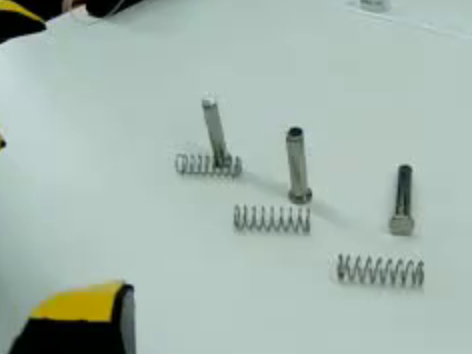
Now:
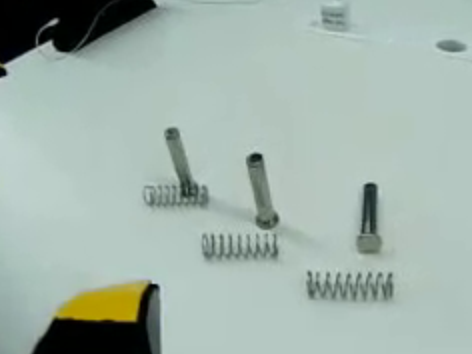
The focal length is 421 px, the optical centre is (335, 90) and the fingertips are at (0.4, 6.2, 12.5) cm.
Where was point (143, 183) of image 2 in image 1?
[174, 151]
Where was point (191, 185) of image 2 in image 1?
[224, 155]
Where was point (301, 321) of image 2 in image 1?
[328, 303]
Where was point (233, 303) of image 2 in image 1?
[261, 278]
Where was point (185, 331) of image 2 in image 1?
[209, 306]
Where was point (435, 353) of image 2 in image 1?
[459, 343]
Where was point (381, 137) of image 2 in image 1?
[414, 119]
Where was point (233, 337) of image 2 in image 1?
[259, 313]
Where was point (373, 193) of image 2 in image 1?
[407, 175]
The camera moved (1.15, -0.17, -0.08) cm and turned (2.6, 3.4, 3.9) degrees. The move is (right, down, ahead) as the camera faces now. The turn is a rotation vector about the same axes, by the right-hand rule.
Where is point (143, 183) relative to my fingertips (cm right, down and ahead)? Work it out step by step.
In image 1: (174, 151)
Lens distortion: too large to triangulate
Depth ≈ 32.8 cm
Right of the camera ≈ -16.5 cm
Down from the camera ≈ 7.9 cm
Offset = (right, down, depth) − fingertips = (-16.5, 7.9, 32.8) − (0.4, 6.2, 12.5) = (-16.9, 1.7, 20.3) cm
Would the fingertips close on that exact spot? no
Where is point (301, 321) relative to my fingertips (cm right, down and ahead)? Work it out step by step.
In image 1: (328, 303)
Lens distortion: too large to triangulate
Depth ≈ 21.5 cm
Right of the camera ≈ -2.0 cm
Down from the camera ≈ 13.2 cm
Offset = (right, down, depth) − fingertips = (-2.0, 13.2, 21.5) − (0.4, 6.2, 12.5) = (-2.4, 7.0, 9.0) cm
Would the fingertips close on that exact spot? no
